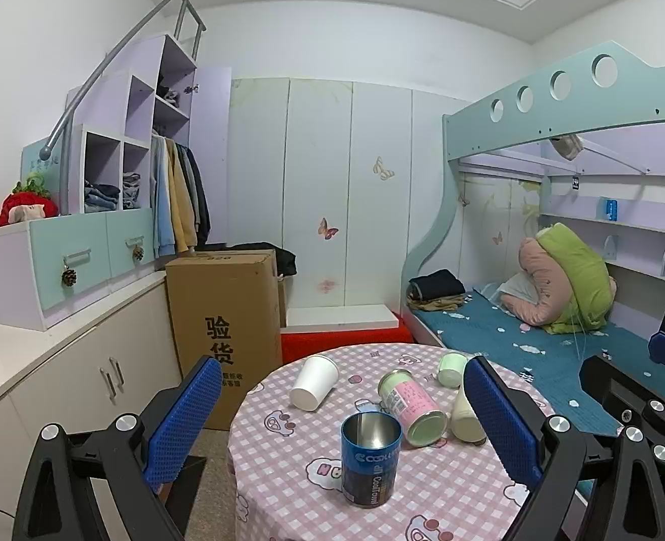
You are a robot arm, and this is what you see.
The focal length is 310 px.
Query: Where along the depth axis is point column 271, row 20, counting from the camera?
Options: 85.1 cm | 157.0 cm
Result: 157.0 cm
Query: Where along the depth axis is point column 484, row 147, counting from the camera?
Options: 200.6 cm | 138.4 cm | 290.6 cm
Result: 138.4 cm
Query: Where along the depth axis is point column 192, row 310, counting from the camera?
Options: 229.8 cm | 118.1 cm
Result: 118.1 cm
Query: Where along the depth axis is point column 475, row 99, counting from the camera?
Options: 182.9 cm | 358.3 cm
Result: 182.9 cm
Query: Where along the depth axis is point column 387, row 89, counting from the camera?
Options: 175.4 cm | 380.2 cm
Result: 175.4 cm
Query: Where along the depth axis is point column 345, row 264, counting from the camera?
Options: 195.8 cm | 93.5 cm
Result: 195.8 cm
